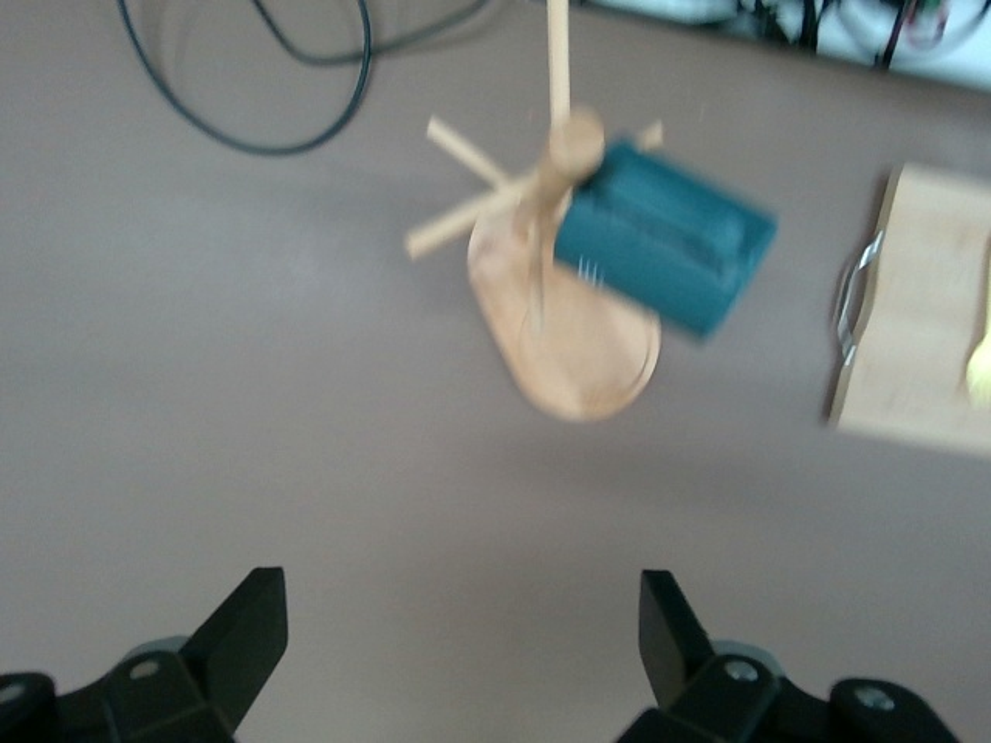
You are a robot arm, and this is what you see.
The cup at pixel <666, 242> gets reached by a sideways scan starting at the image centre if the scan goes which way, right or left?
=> right
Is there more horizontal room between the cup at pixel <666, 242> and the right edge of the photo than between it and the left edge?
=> no
